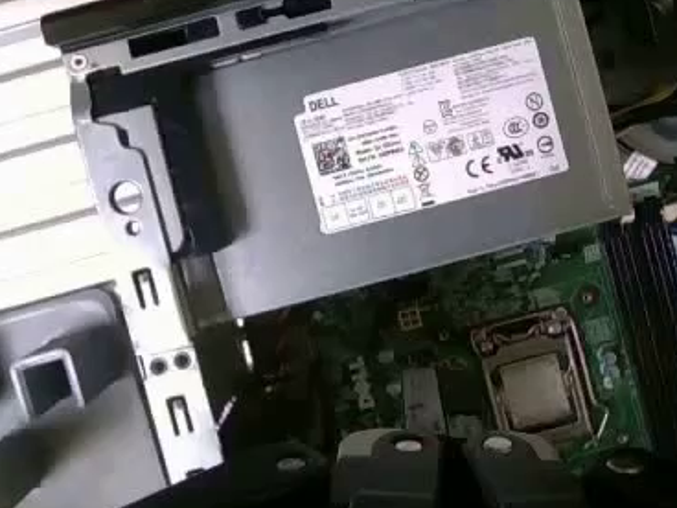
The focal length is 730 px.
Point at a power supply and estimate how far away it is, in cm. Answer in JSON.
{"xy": [398, 155], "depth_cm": 22.3}
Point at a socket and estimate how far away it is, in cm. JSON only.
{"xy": [536, 391], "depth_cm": 36.3}
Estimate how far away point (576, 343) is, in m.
0.364
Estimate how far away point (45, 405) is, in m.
0.352
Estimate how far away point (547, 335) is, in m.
0.364
